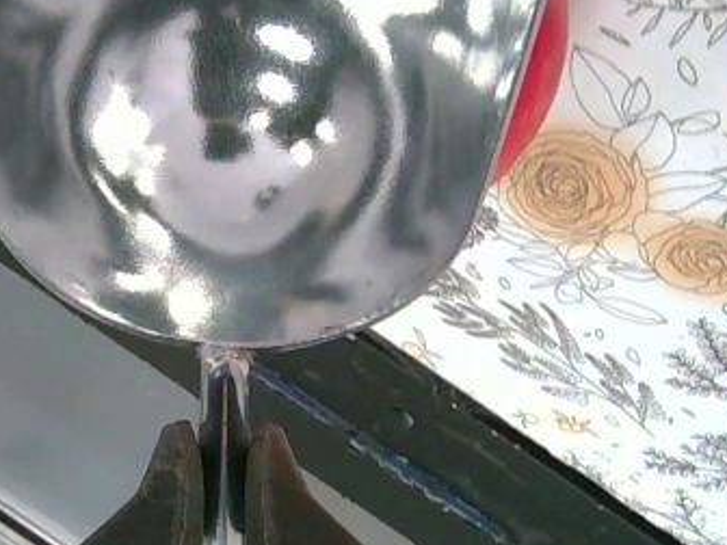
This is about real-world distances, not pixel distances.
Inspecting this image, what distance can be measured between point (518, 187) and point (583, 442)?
119mm

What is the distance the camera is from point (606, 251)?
265mm

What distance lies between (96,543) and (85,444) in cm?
50.2

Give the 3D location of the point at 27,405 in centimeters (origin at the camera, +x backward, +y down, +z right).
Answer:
(-54.8, 9.0, -22.8)

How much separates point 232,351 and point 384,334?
214 millimetres

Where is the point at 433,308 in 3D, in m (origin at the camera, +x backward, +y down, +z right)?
(-0.313, 0.013, 0.025)

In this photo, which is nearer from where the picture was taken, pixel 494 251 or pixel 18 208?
pixel 18 208

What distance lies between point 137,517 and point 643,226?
19.4 centimetres

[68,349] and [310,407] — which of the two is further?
[68,349]

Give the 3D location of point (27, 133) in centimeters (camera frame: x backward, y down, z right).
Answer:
(-9.9, -1.7, -4.0)

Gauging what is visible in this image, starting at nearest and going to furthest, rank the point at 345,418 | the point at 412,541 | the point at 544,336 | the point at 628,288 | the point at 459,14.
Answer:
the point at 459,14, the point at 628,288, the point at 544,336, the point at 345,418, the point at 412,541

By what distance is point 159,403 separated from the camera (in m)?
0.459

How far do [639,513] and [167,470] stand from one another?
11.08 inches

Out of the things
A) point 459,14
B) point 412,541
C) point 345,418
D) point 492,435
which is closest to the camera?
point 459,14

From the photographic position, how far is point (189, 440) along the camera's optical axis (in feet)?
0.418

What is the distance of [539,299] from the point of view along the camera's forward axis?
28.9cm

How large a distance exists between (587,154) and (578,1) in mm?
44

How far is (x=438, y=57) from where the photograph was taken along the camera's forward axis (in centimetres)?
10.2

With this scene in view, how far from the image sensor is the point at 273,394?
400mm

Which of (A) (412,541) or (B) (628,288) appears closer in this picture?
(B) (628,288)

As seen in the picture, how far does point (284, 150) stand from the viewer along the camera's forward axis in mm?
104

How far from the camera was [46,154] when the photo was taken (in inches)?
3.97

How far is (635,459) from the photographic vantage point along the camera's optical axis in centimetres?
32.6
